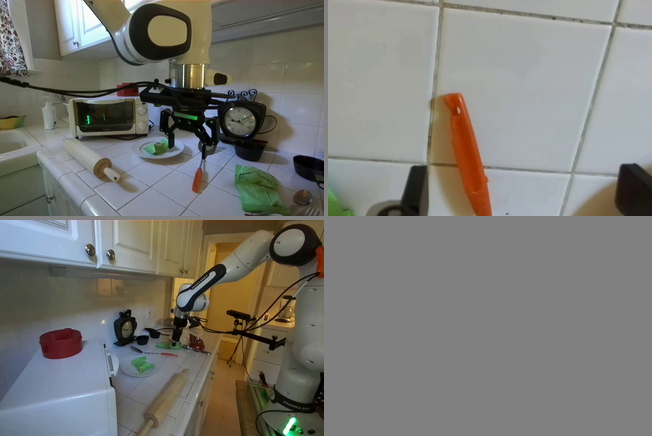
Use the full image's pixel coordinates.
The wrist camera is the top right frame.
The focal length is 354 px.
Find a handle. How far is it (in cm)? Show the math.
Location: (469, 160)
Edge pixels: (456, 160), (480, 154)
Span in pixels = sqrt((480 - 456)**2 + (160 - 154)**2) = 25 px
True span ~ 1.8 cm
Depth = focal length * true span / span in pixels = 354 * 1.8 / 25 = 25.5 cm
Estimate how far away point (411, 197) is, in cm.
12.8
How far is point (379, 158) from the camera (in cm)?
26.4
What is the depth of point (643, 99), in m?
0.25
